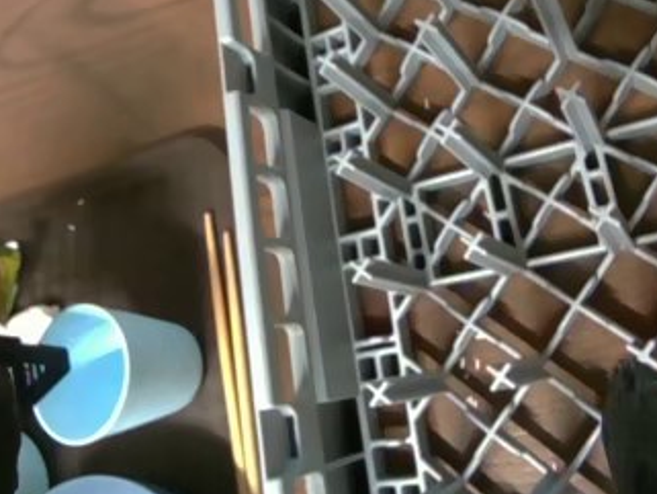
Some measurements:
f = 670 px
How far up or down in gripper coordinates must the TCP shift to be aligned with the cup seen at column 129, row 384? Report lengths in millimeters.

181 mm down.

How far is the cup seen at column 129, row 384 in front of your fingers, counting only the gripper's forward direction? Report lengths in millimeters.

209 mm.

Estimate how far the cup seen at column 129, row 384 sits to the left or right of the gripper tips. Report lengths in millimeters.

103 mm to the left.

